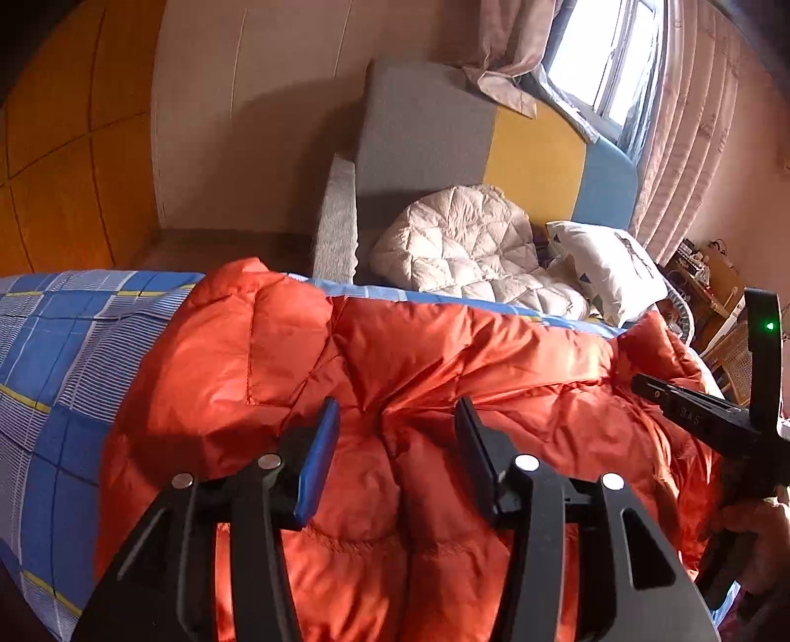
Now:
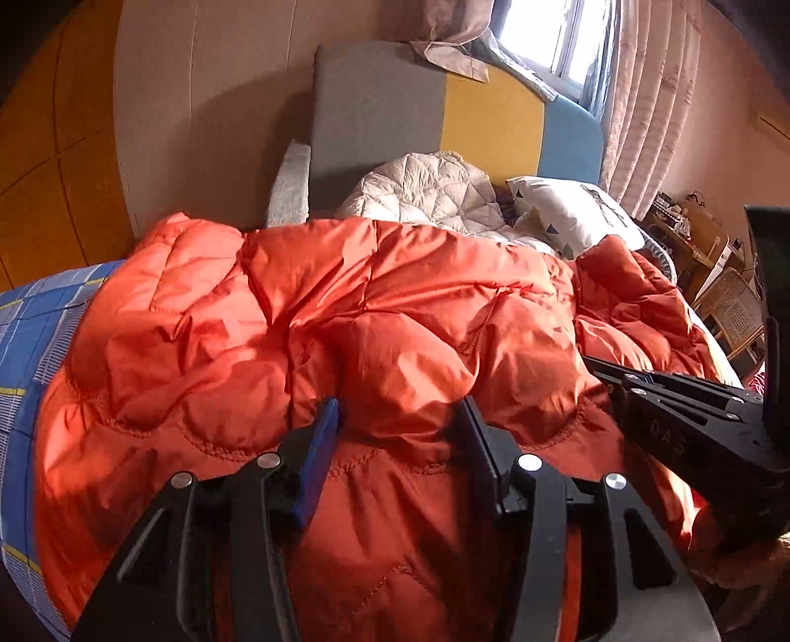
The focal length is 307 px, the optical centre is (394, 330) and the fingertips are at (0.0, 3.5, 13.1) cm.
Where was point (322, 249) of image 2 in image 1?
[424, 343]
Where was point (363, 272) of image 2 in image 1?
[455, 367]
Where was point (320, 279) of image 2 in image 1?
[419, 373]
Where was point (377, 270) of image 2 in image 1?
[468, 366]
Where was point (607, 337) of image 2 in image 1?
[639, 422]
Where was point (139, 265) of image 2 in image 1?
[221, 329]
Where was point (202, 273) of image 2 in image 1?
[297, 352]
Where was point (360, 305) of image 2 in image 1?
[451, 400]
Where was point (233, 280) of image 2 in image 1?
[329, 363]
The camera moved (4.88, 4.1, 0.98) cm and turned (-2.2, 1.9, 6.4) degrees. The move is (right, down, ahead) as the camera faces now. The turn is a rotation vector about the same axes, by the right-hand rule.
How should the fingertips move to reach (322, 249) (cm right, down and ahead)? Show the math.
Match in image 1: (424, 343)
Lens distortion: small
Without the rotation = (424, 343) rotated by (2.2, -1.9, -6.4) degrees = (414, 328)
Parallax in x = 414 - 322 = 92 px
Pixels from centre = 414 - 394 = 20 px
Depth = (focal length × move right - pixels from centre × move ahead) / parallax = (307 × 4.88 - 20 × 0.98) / 92 = (1498.16 - 19.6) / 92 = 1478.56 / 92 = 16.1 cm
Right of the camera ≈ -4.0 cm
Down from the camera ≈ -4.5 cm
Offset = (right, down, depth) - fingertips = (-4.0, -4.5, 16.1) - (0.0, 3.5, 13.1) = (-4.0, -8.0, 3.0) cm
Between the fingers? no
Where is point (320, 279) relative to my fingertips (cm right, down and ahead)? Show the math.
Match in image 1: (419, 373)
Lens distortion: small
Without the rotation = (419, 373) rotated by (2.2, -1.9, -6.4) degrees = (413, 359)
Parallax in x = 413 - 320 = 93 px
Pixels from centre = 413 - 394 = 19 px
Depth = (focal length × move right - pixels from centre × move ahead) / parallax = (307 × 4.88 - 19 × 0.98) / 93 = (1498.16 - 18.62) / 93 = 1479.54 / 93 = 15.9 cm
Right of the camera ≈ -4.0 cm
Down from the camera ≈ -2.7 cm
Offset = (right, down, depth) - fingertips = (-4.0, -2.7, 15.9) - (0.0, 3.5, 13.1) = (-4.0, -6.2, 2.8) cm
Between the fingers? no
